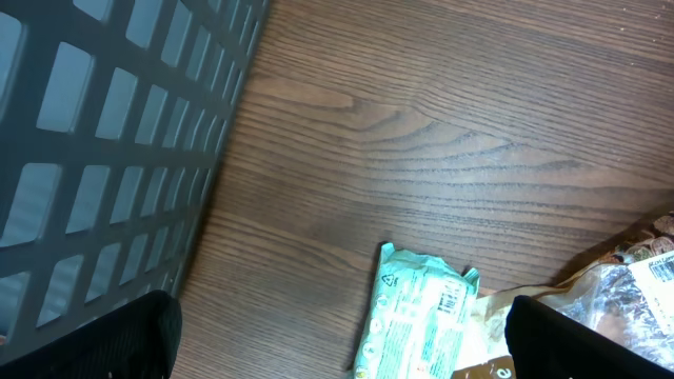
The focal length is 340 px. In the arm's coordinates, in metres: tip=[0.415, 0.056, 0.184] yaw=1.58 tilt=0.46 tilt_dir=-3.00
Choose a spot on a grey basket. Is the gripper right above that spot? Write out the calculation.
Grey basket: pixel (124, 68)
Spot straight below the gripper: (351, 231)
Error right in the image ~ -0.080 m
Error up in the image ~ 0.078 m
Image right, in the arm's axes = (cos(yaw), sin(yaw)) = (cos(1.58), sin(1.58)) = (-0.009, 1.000)
Image up, in the arm's axes = (-sin(yaw), cos(yaw)) = (-1.000, -0.009)
Move = error right * image right + error up * image up = -0.080 * (-0.009, 1.000) + 0.078 * (-1.000, -0.009) = (-0.077, -0.081) m
New position = tip + move = (0.415, 0.056) + (-0.077, -0.081) = (0.338, -0.025) m
Length of the move = sqrt((-0.077)**2 + (-0.081)**2) = 0.112 m
Lined up (within 0.02 m)? 0.112 >= 0.02, so no
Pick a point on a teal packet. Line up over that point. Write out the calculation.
Teal packet: pixel (424, 295)
Spot straight below the gripper: (351, 231)
Error right in the image ~ 0.057 m
Error up in the image ~ -0.045 m
Image right, in the arm's axes = (cos(yaw), sin(yaw)) = (cos(1.58), sin(1.58)) = (-0.009, 1.000)
Image up, in the arm's axes = (-sin(yaw), cos(yaw)) = (-1.000, -0.009)
Move = error right * image right + error up * image up = 0.057 * (-0.009, 1.000) + (-0.045) * (-1.000, -0.009) = (0.044, 0.057) m
New position = tip + move = (0.415, 0.056) + (0.044, 0.057) = (0.459, 0.113) m
Length of the move = sqrt(0.044**2 + 0.057**2) = 0.072 m
Already lined up (within 0.02 m)? 0.072 >= 0.02, so no
